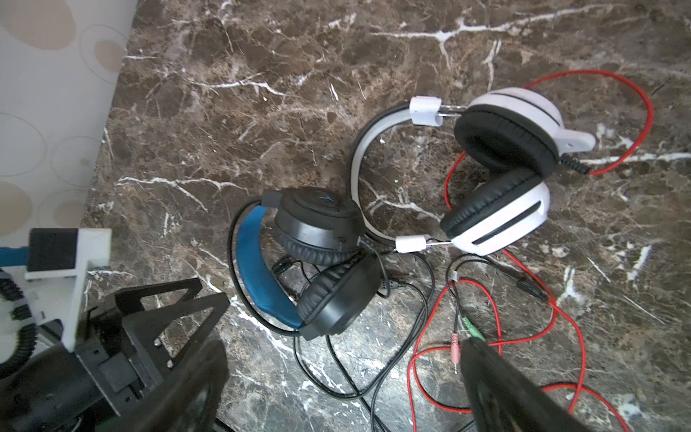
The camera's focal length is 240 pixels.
<question>Picture-wise, does getting the black headphones near <317, 221> to the white headphones near <509, 131> require moving it down or up?</question>
<answer>up</answer>
<question>As seen from the wrist camera, should the white headphones near <509, 131> be pushed left or right so that it lines up with the gripper?</question>
<answer>left</answer>
<question>To reach the white headphones near <509, 131>, which way would the black headphones near <317, 221> need to slide across the image, right or left?</question>
<answer>right</answer>
